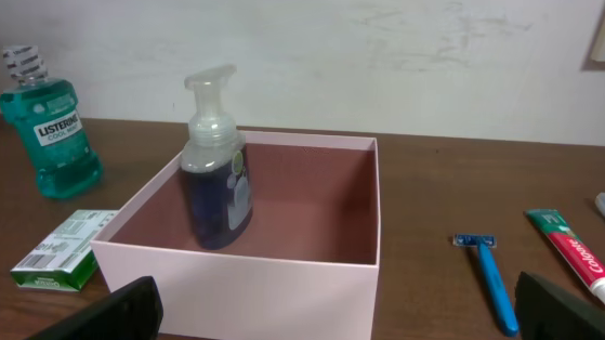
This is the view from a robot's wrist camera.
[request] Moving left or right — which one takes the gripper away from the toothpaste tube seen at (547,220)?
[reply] Left.
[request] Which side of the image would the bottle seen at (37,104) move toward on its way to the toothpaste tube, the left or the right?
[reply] Right.
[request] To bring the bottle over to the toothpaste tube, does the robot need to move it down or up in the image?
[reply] Down.
